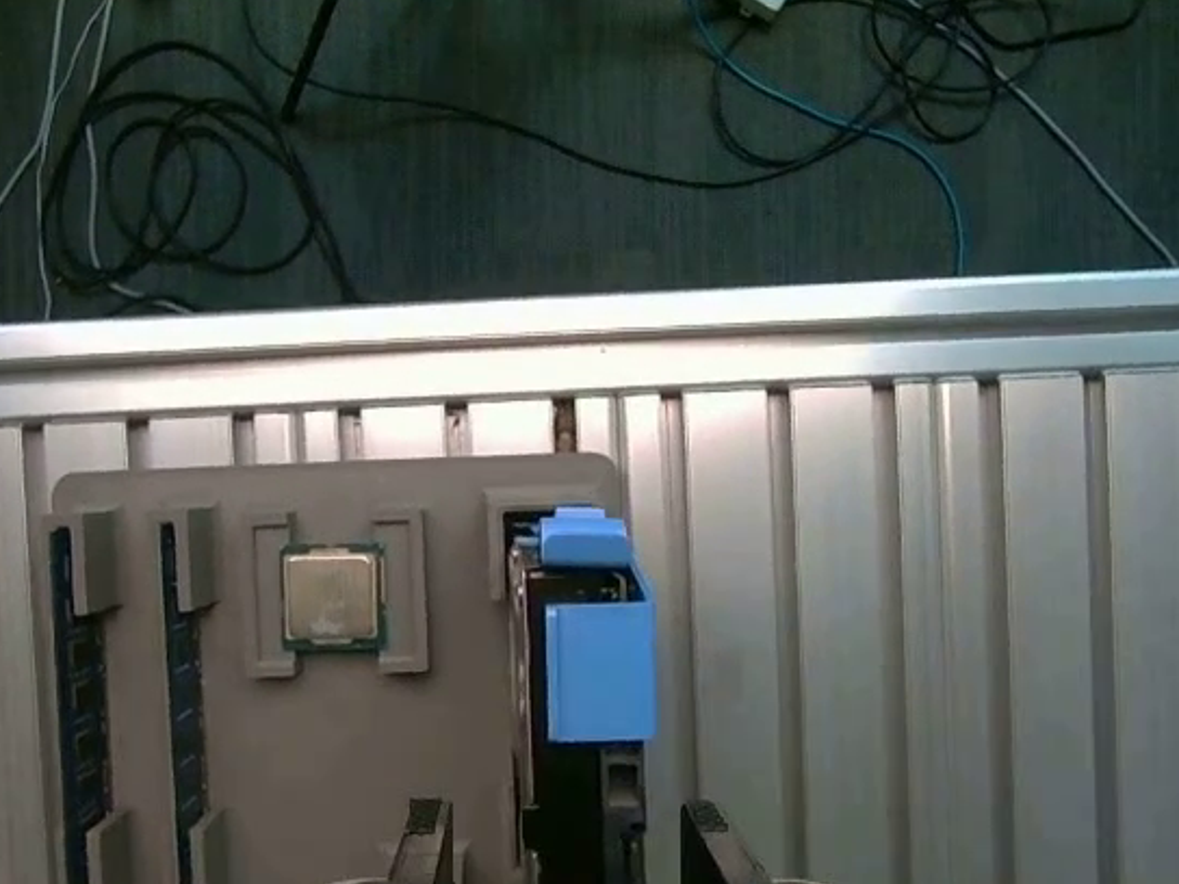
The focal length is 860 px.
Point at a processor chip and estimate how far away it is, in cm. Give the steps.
Pixel: (332, 583)
Edge pixels: (332, 547), (332, 651)
Size in pixels = 651 − 547 = 104 px
True size ≈ 3.7 cm
Depth = focal length × true size ÷ size in pixels = 860 × 3.7 ÷ 104 = 30.6 cm
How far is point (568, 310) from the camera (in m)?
0.317
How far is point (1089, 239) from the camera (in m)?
1.153
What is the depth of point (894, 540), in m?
0.321
